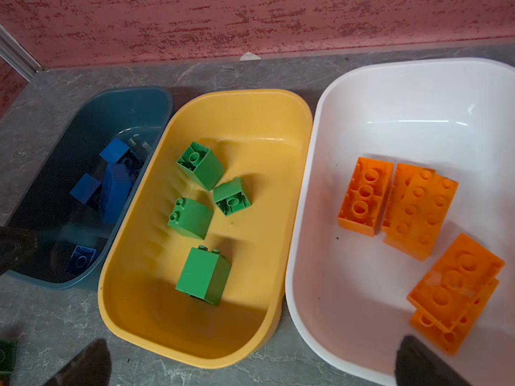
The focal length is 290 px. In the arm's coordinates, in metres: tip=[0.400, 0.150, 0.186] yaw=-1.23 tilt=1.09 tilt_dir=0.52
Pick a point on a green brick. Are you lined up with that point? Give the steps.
Green brick: at (203, 279)
Going straight down, the gripper lands at: (316, 383)
Error right in the image ≈ -0.085 m
Error up in the image ≈ 0.074 m
Image right, in the arm's axes = (cos(yaw), sin(yaw)) = (cos(-1.23), sin(-1.23)) = (0.334, -0.942)
Image up, in the arm's axes = (-sin(yaw), cos(yaw)) = (0.942, 0.334)
Move = error right · image right + error up · image up = -0.085 · (0.334, -0.942) + 0.074 · (0.942, 0.334) = (0.041, 0.105) m
Goal = tip + move = (0.400, 0.150) + (0.041, 0.105) = (0.441, 0.255) m
Distance to move = √(0.041² + 0.105²) = 0.113 m
Lined up (within 0.02 m)? 0.113 ≥ 0.02, so no
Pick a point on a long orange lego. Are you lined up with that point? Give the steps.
Long orange lego: at (365, 198)
Going straight down, the gripper lands at: (316, 383)
Error right in the image ≈ 0.065 m
Error up in the image ≈ 0.129 m
Image right, in the arm's axes = (cos(yaw), sin(yaw)) = (cos(-1.23), sin(-1.23)) = (0.334, -0.942)
Image up, in the arm's axes = (-sin(yaw), cos(yaw)) = (0.942, 0.334)
Move = error right · image right + error up · image up = 0.065 · (0.334, -0.942) + 0.129 · (0.942, 0.334) = (0.143, -0.018) m
Goal = tip + move = (0.400, 0.150) + (0.143, -0.018) = (0.543, 0.132) m
Distance to move = √(0.143² + (-0.018)²) = 0.144 m
Lined up (within 0.02 m)? 0.144 ≥ 0.02, so no
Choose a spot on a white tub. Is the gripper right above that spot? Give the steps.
White tub: at (455, 116)
Going straight down, the gripper lands at: (316, 383)
Error right in the image ≈ 0.163 m
Error up in the image ≈ 0.200 m
Image right, in the arm's axes = (cos(yaw), sin(yaw)) = (cos(-1.23), sin(-1.23)) = (0.334, -0.942)
Image up, in the arm's axes = (-sin(yaw), cos(yaw)) = (0.942, 0.334)
Move = error right · image right + error up · image up = 0.163 · (0.334, -0.942) + 0.200 · (0.942, 0.334) = (0.243, -0.087) m
Goal = tip + move = (0.400, 0.150) + (0.243, -0.087) = (0.643, 0.063) m
Distance to move = √(0.243² + (-0.087)²) = 0.258 m
Lined up (within 0.02 m)? 0.258 ≥ 0.02, so no
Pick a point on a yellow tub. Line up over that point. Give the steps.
Yellow tub: at (255, 125)
Going straight down, the gripper lands at: (316, 383)
Error right in the image ≈ -0.034 m
Error up in the image ≈ 0.241 m
Image right, in the arm's axes = (cos(yaw), sin(yaw)) = (cos(-1.23), sin(-1.23)) = (0.334, -0.942)
Image up, in the arm's axes = (-sin(yaw), cos(yaw)) = (0.942, 0.334)
Move = error right · image right + error up · image up = -0.034 · (0.334, -0.942) + 0.241 · (0.942, 0.334) = (0.216, 0.113) m
Goal = tip + move = (0.400, 0.150) + (0.216, 0.113) = (0.616, 0.263) m
Distance to move = √(0.216² + 0.113²) = 0.244 m
Lined up to begin with (within 0.02 m)? 0.244 ≥ 0.02, so no
